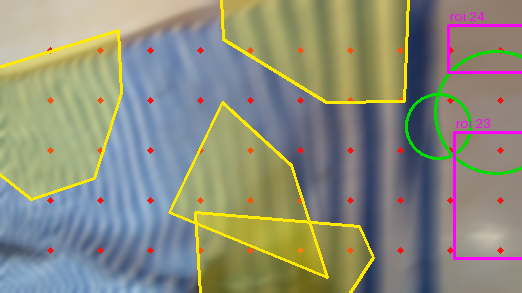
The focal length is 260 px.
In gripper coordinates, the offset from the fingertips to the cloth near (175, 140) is 32 mm left, 38 mm up and 25 mm forward.
